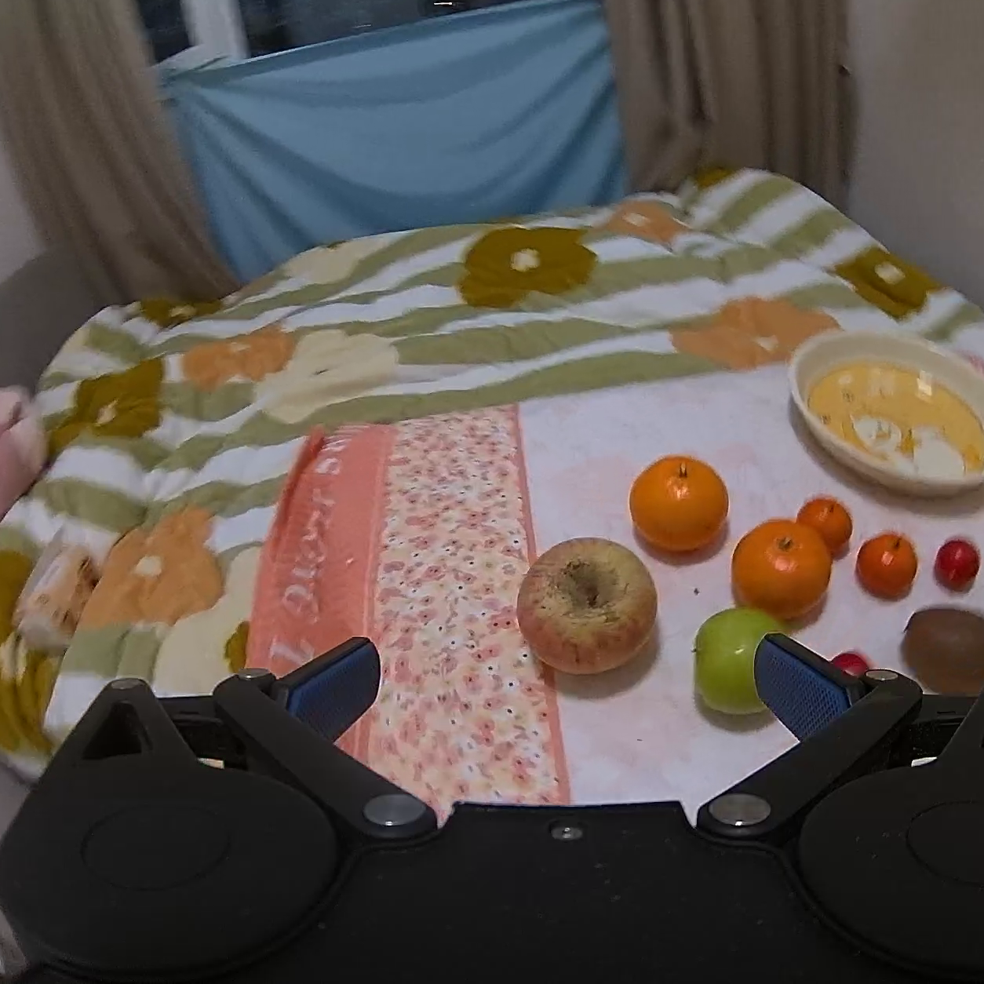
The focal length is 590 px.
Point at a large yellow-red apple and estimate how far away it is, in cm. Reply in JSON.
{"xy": [588, 616], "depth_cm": 27.8}
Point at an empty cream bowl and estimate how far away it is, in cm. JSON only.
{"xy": [900, 424], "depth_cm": 41.7}
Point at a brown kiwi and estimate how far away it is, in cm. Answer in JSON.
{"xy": [955, 649], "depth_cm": 25.9}
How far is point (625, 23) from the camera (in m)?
0.988
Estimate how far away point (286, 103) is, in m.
1.109
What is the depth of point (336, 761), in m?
0.070
